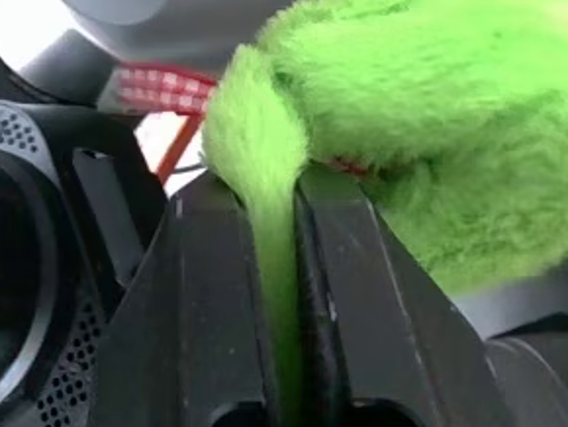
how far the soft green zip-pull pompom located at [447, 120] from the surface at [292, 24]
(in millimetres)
21 mm
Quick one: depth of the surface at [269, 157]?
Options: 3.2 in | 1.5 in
3.2 in
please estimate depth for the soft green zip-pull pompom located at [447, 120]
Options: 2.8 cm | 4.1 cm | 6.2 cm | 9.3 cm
9.3 cm
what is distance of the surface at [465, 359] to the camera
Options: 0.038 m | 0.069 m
0.069 m
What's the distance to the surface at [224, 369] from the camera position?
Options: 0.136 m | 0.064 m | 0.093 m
0.064 m
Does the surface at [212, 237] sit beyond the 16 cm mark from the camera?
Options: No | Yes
No
